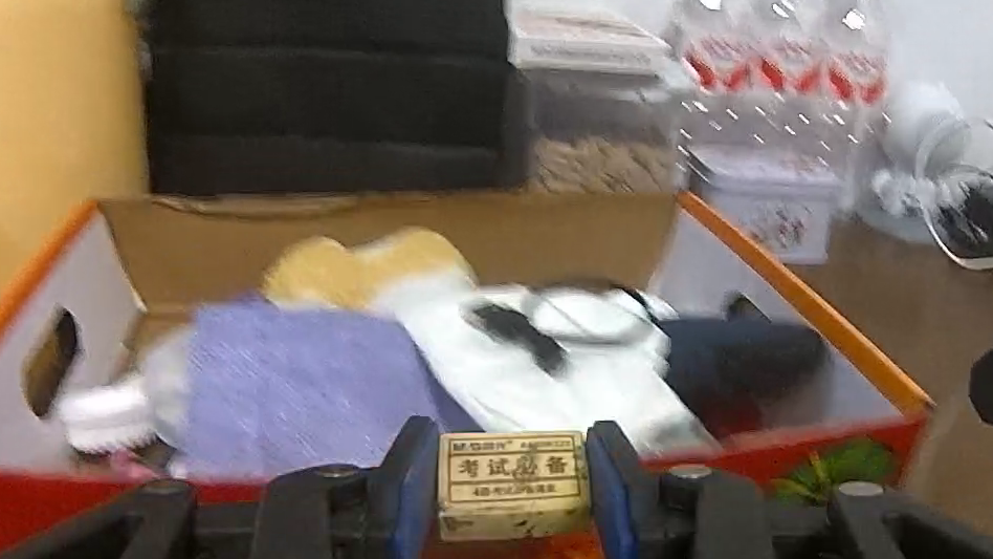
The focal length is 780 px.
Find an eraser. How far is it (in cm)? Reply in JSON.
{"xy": [513, 484], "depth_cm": 13.2}
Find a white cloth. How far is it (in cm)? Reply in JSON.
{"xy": [553, 384], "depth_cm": 24.7}
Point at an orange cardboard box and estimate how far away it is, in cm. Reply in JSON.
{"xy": [794, 295], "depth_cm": 31.9}
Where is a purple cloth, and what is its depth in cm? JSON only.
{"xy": [302, 384], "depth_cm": 24.7}
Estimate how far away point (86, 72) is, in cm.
37.7
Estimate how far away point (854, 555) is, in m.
0.08
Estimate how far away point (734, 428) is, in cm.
26.3
